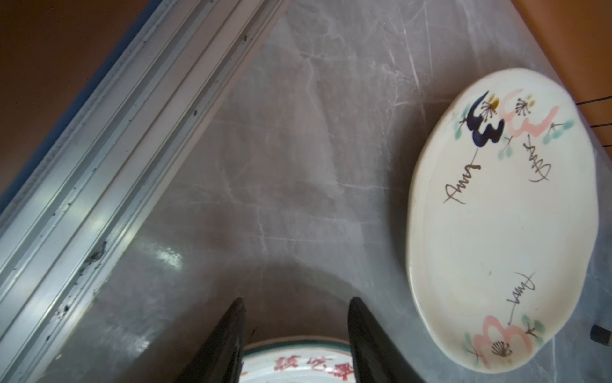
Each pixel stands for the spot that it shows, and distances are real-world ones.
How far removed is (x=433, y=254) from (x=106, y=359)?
193mm

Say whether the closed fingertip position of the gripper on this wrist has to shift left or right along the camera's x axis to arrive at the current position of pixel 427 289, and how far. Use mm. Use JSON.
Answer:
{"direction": "right", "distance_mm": 83}

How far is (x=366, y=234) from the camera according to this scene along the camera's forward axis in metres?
0.140

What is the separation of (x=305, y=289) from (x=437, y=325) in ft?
0.293

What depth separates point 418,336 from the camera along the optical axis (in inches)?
6.30

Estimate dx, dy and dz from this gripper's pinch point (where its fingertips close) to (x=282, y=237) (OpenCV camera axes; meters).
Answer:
(-0.009, -0.024, 0.030)

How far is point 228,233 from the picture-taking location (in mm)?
116

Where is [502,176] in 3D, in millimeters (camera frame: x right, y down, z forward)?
(159, -9, 167)

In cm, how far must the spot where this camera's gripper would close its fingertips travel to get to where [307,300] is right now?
4.0

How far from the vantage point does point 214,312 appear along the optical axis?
115 millimetres

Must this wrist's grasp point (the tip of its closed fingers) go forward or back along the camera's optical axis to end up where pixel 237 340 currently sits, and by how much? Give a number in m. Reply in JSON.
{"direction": "back", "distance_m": 0.024}

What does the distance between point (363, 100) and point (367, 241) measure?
0.277 feet

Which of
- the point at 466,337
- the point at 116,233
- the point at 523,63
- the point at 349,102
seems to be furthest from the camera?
the point at 523,63

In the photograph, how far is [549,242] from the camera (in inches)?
7.31

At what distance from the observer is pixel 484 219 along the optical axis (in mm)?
164

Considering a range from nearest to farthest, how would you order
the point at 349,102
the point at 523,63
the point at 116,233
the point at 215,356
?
1. the point at 215,356
2. the point at 116,233
3. the point at 349,102
4. the point at 523,63

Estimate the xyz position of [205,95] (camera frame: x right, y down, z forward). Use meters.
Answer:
(-0.048, -0.045, 0.111)

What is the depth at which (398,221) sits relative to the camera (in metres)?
0.148

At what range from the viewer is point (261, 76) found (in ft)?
0.384

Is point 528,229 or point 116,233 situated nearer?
point 116,233

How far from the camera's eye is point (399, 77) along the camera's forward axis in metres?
0.142

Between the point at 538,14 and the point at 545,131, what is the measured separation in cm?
11.1

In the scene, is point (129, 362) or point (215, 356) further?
point (129, 362)

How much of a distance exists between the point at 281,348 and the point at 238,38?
0.152 m

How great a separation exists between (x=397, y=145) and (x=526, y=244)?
5.82 inches

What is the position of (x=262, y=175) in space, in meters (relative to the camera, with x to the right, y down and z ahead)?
(-0.020, -0.006, 0.119)

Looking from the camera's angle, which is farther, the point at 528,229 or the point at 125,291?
the point at 528,229
